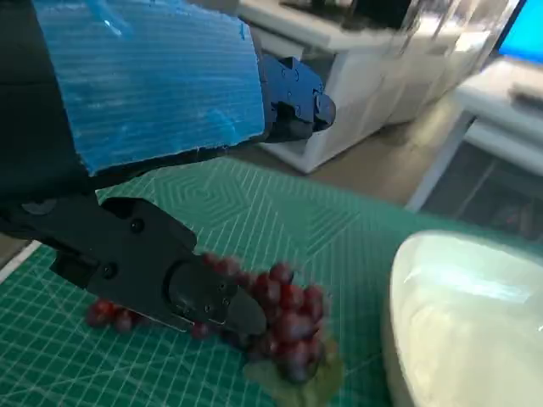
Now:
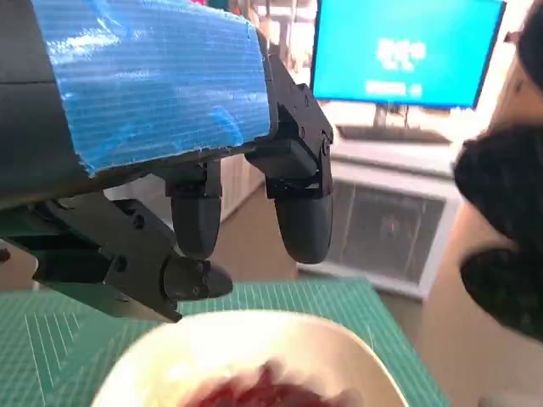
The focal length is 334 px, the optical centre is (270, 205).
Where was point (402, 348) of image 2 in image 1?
out of view
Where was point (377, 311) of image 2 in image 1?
out of view
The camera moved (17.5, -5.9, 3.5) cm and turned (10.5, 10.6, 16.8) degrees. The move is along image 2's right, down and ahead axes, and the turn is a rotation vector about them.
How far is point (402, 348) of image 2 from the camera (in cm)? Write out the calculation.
In image 1: out of view, so can't triangulate
Estimated depth: about 37.7 cm
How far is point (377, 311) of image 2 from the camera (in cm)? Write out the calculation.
In image 1: out of view, so can't triangulate
Estimated depth: about 43.7 cm
